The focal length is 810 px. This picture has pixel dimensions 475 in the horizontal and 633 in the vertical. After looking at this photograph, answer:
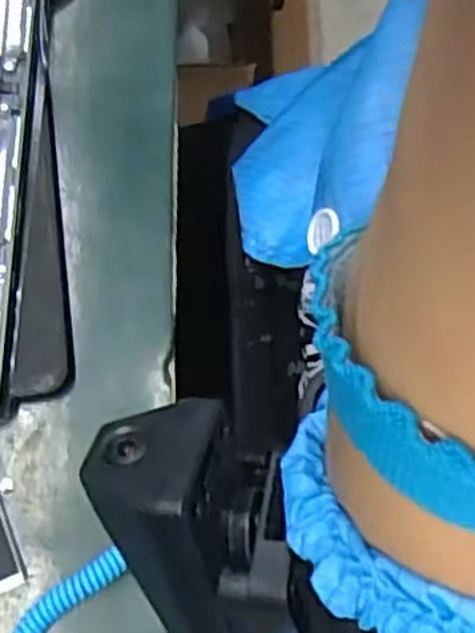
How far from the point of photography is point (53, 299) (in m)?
0.290

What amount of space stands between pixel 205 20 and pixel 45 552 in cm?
89.7

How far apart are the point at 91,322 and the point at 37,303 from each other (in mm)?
23

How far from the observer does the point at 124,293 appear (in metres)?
0.306

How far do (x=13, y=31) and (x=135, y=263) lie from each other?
105 millimetres

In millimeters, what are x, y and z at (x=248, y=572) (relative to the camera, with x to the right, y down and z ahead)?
(2, 53, 178)

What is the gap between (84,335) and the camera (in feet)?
0.986

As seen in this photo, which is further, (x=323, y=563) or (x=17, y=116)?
(x=17, y=116)

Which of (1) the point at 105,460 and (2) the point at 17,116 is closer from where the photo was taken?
(1) the point at 105,460

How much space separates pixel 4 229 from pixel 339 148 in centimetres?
13.5

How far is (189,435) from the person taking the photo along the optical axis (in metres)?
0.185

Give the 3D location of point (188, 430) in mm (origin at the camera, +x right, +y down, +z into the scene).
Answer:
(-11, 25, 187)

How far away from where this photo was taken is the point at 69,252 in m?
0.307

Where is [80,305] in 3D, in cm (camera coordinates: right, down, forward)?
(-5.9, -0.4, 30.4)

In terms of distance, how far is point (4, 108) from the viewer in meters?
0.301

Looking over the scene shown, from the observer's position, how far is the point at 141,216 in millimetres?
314

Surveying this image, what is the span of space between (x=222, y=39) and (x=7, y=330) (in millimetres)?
875

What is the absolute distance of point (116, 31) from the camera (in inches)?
13.09

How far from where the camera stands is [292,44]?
1156mm

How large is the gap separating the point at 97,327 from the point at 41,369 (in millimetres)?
28
